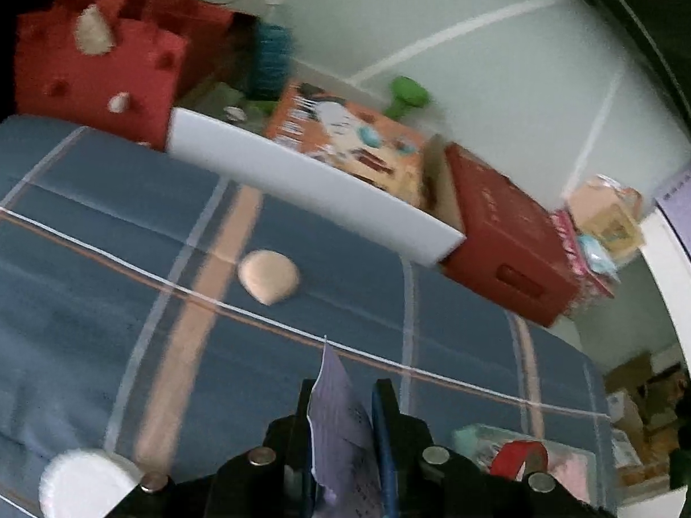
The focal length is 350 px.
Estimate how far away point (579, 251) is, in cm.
65.5
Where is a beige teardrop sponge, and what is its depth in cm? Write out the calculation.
Location: (269, 275)
Opposite edges: (248, 254), (289, 296)
Apparent size = √((289 - 248)² + (296 - 254)²) = 59 px
Physical size ≈ 5.4 cm
Distance = focal length × physical size / apparent size = 350 × 5.4 / 59 = 32.0 cm
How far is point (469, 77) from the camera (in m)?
0.534
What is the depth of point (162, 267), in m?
0.270
